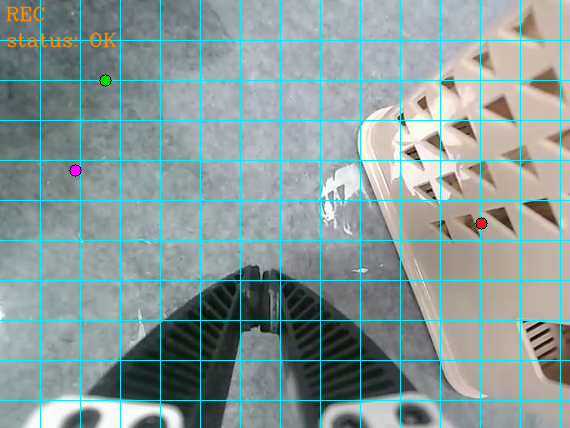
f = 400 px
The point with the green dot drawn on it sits 17 centimeters from the camera.
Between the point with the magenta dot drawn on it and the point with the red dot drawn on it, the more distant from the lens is the point with the magenta dot drawn on it.
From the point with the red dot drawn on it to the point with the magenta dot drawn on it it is 15 centimeters.
